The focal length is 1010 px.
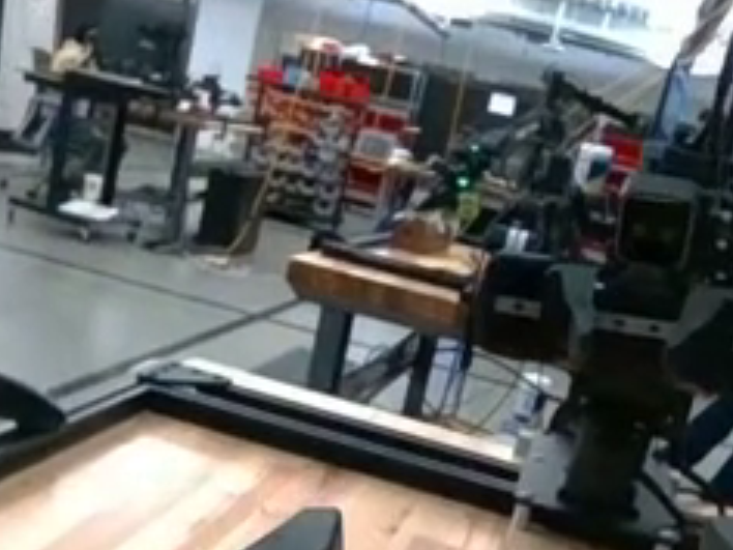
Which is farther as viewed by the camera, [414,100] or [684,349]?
[414,100]

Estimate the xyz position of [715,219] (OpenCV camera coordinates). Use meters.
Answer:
(0.208, -0.033, 0.592)

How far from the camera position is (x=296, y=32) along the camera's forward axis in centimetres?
589.4

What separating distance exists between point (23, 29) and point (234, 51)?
1149 millimetres

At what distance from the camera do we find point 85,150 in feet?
19.69

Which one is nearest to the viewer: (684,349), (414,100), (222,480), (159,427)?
(684,349)

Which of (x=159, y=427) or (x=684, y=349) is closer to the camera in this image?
(x=684, y=349)

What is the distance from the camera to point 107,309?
459.1 centimetres

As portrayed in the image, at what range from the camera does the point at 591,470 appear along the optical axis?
0.73 m

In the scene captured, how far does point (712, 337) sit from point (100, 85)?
217.89 inches

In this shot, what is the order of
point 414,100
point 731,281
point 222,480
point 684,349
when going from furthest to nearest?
point 414,100
point 222,480
point 731,281
point 684,349

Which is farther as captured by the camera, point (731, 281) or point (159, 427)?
point (159, 427)

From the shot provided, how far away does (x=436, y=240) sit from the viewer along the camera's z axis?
2.21m

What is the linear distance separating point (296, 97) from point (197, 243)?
1098mm

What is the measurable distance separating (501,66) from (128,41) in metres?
2.05

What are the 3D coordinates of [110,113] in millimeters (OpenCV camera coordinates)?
(-1427, -889, 5944)

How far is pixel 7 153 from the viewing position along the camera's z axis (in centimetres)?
604.6

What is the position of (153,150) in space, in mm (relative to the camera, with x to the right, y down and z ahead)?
(-1219, -701, 6088)

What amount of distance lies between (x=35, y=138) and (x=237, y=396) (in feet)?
18.03

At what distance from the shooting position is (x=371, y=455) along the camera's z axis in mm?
786

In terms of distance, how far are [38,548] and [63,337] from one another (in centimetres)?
364.3

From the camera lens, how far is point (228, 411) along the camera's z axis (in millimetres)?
810

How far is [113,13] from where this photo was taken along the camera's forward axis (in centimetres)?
577.2
